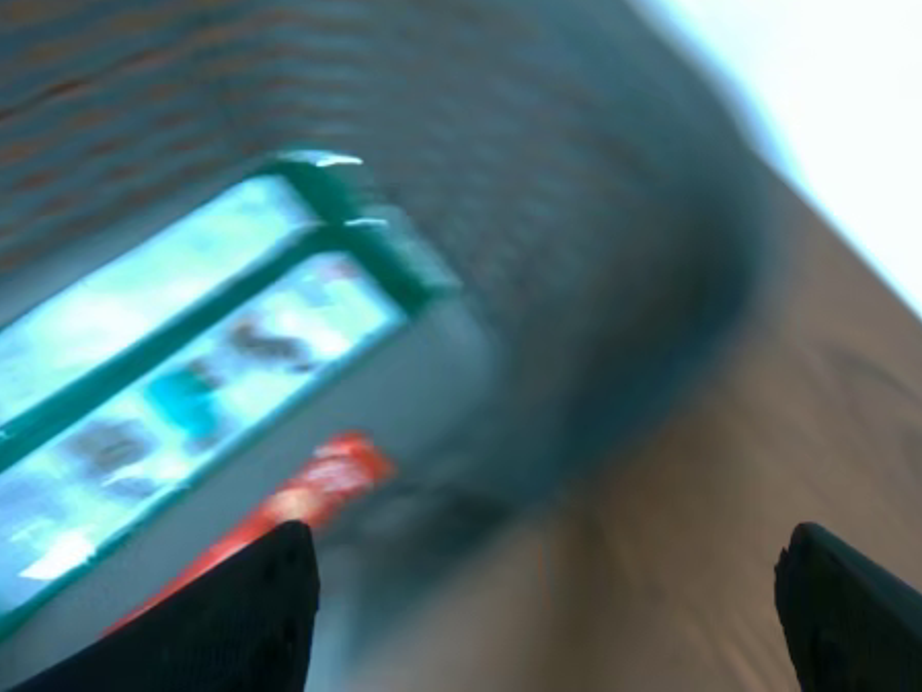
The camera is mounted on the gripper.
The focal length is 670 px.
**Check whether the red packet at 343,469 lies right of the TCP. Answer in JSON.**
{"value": false}

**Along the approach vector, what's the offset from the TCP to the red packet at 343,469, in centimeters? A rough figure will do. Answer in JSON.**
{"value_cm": 24}

